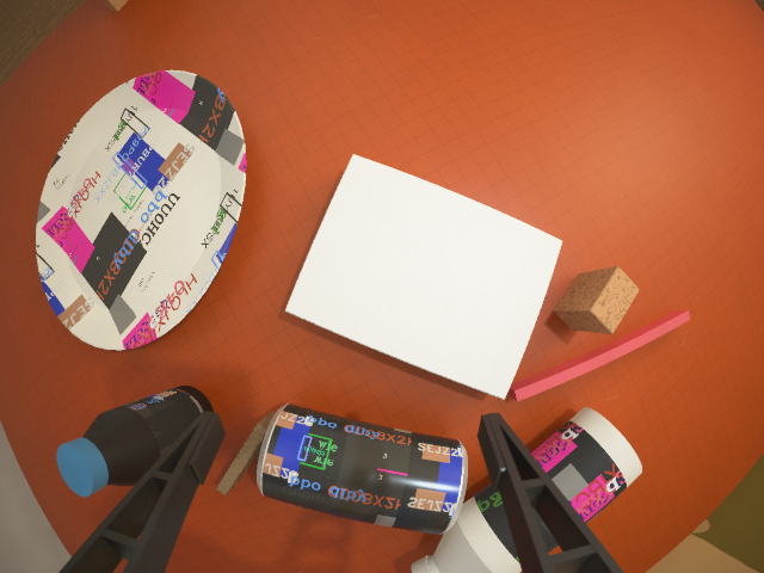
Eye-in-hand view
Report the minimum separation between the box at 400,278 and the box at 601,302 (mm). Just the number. 22
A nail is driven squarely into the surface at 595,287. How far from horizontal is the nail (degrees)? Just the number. 0
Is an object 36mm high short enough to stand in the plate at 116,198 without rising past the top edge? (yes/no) no
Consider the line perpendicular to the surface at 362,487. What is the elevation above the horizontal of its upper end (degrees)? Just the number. 80
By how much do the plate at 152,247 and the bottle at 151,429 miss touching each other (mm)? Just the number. 38
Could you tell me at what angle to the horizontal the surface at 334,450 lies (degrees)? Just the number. 41
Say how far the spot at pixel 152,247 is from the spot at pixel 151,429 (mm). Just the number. 150
